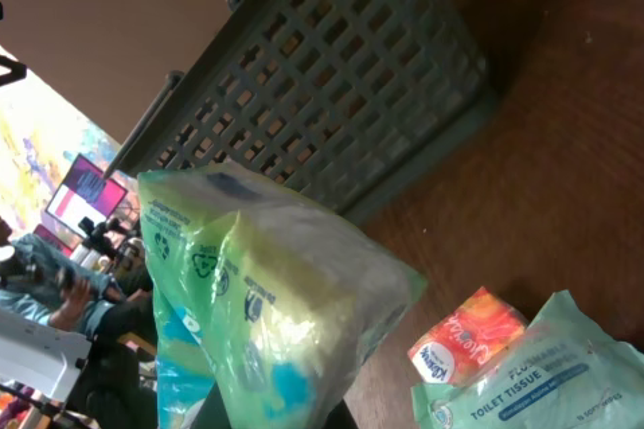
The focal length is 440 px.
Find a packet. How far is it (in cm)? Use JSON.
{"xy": [480, 328], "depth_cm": 28.6}
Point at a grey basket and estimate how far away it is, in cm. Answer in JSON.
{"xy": [328, 82], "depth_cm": 44.3}
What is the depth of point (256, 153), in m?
0.494
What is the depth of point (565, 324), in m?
0.233
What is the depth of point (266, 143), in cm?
48.0
